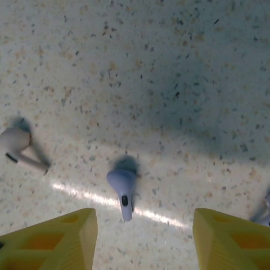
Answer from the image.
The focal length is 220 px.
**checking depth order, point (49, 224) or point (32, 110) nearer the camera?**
point (49, 224)

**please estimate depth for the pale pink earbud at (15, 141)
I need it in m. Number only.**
0.124

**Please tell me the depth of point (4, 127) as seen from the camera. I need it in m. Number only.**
0.134

